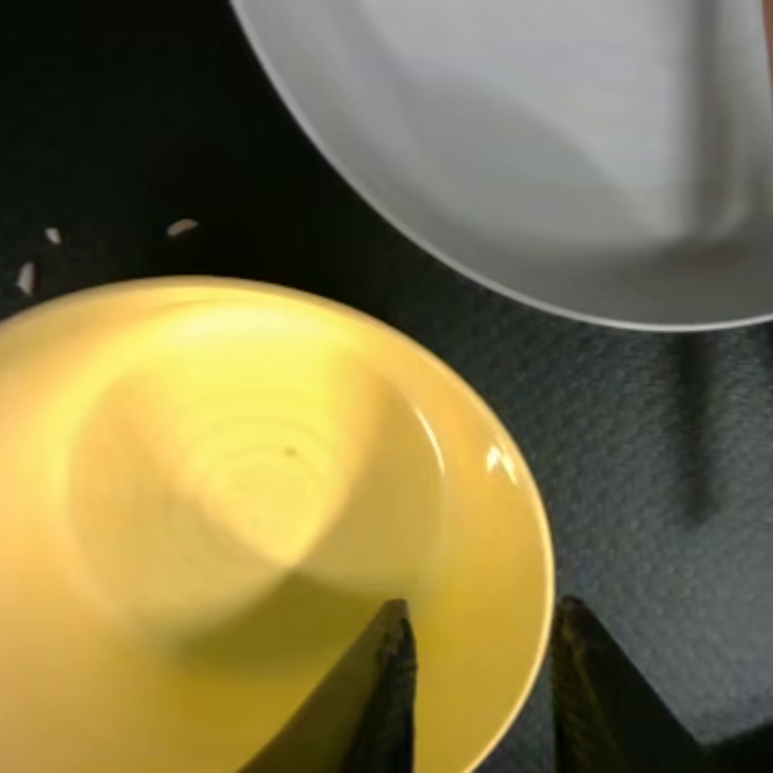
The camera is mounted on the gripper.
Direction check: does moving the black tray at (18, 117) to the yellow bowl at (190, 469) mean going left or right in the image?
right
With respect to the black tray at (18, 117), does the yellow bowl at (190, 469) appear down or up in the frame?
down
